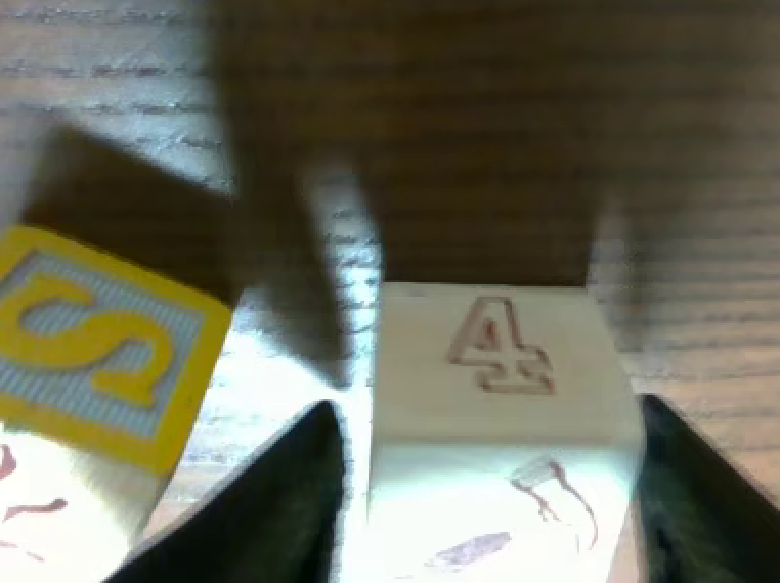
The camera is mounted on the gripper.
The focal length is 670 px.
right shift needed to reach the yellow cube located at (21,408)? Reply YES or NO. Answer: NO
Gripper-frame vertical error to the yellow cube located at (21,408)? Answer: up by 2.5 cm
